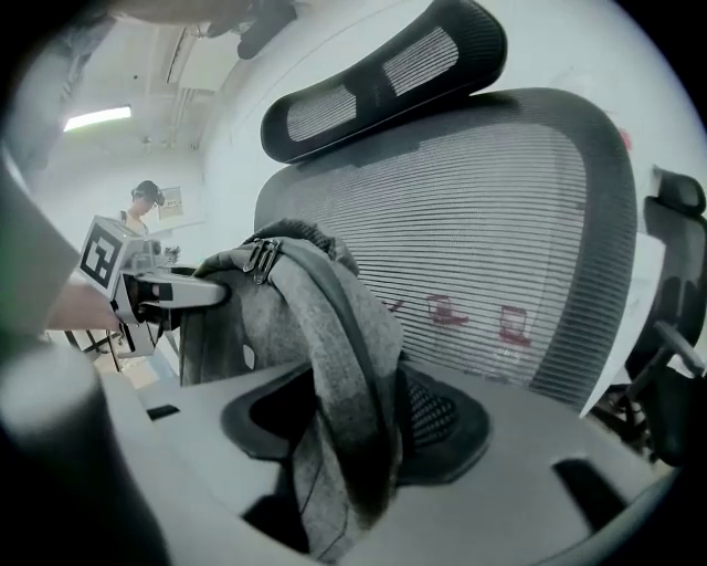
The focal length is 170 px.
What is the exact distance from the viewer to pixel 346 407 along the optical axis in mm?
86

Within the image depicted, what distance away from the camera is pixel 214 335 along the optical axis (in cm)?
14.4

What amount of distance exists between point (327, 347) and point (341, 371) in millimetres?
17

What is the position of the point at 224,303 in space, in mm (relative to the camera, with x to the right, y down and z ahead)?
(-126, 21, 139)

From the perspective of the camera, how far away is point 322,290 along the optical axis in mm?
101

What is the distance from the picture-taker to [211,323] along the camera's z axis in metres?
0.143

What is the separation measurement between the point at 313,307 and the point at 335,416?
0.067 metres

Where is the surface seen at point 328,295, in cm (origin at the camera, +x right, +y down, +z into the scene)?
(-1.5, 0.9, 10.0)

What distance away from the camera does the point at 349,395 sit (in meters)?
0.088

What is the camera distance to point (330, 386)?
0.086 m

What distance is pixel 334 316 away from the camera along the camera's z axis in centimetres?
9.8

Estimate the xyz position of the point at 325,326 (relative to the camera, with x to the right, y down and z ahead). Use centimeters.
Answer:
(-1.7, 2.6, 9.5)

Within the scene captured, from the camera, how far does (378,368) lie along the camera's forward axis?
98 mm

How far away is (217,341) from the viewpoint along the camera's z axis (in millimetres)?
144
